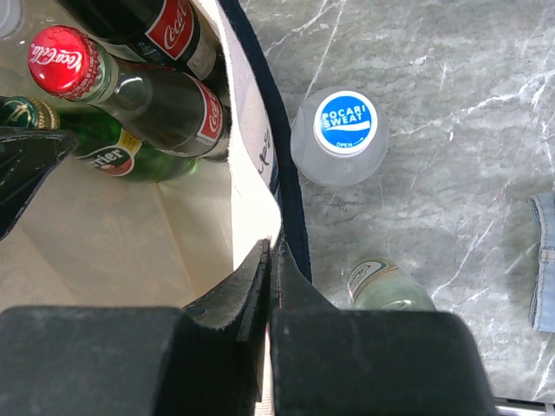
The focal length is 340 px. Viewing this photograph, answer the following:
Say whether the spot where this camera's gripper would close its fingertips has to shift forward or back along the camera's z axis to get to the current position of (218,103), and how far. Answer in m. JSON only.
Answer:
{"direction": "forward", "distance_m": 0.101}

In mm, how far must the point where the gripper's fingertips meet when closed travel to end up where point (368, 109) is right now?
78

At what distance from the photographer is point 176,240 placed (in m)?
0.382

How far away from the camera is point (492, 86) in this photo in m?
0.345

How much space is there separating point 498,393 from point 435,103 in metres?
0.321

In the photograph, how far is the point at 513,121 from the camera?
345 millimetres

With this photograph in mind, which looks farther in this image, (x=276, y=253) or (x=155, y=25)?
(x=155, y=25)

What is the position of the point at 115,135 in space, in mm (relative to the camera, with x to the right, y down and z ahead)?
(-122, -51, 245)

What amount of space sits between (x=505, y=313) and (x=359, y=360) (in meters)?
0.415

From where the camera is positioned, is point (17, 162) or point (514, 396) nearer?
point (17, 162)

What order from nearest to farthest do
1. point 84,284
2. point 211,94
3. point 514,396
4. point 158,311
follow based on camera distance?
point 158,311
point 211,94
point 84,284
point 514,396

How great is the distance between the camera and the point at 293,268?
4.24 inches

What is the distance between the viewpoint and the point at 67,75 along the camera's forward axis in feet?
0.432

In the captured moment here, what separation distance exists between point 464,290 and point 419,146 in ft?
0.533

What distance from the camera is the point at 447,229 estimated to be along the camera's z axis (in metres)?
0.359

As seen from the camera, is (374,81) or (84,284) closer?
(84,284)

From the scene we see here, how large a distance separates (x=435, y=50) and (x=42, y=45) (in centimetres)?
34.5

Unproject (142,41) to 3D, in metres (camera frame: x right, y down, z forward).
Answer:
(-0.089, -0.103, 0.211)

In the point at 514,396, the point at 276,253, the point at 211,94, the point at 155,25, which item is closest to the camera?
the point at 276,253

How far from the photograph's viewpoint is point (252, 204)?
0.445ft

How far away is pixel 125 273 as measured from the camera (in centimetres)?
31.3

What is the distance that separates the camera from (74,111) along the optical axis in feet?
0.725

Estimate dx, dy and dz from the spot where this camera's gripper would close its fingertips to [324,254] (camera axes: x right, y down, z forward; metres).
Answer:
(0.050, 0.034, 0.225)

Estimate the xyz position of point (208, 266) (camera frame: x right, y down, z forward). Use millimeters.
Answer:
(-86, 68, 385)

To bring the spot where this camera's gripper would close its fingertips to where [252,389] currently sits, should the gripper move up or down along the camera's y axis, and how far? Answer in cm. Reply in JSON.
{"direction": "down", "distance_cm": 2.2}

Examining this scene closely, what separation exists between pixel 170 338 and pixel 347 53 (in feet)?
1.230

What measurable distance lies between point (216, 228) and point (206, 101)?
0.591ft
